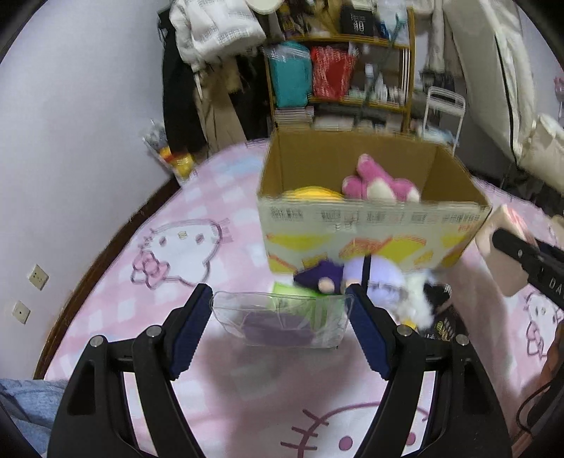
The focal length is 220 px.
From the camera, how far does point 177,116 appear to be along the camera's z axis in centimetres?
81.1

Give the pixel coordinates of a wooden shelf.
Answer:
[364,40]

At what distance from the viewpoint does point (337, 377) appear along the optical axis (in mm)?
162

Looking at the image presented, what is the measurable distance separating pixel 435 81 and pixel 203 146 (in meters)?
1.10

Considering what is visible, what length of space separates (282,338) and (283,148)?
9.07 inches

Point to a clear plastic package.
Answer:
[282, 322]

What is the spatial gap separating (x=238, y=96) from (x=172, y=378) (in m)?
1.16

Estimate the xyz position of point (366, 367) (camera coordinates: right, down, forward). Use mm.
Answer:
(82, 131, 164)

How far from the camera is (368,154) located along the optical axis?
26.4 cm

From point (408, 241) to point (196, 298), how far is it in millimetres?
187

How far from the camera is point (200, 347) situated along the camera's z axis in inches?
7.49

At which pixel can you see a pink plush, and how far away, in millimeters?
(373,181), 258 millimeters

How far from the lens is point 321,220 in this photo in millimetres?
170

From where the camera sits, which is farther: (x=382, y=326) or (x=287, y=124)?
(x=287, y=124)

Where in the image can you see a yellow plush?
(310, 194)

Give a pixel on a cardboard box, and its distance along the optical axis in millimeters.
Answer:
(370,225), 170 millimeters

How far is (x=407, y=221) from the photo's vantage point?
0.16 meters

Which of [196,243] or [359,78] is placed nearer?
[196,243]

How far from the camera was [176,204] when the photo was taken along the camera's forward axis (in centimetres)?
38.4

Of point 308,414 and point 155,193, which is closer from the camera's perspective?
point 308,414

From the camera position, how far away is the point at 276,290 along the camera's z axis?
20.5cm

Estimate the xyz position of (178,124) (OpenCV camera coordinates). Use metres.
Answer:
(-0.461, -0.480, 0.838)
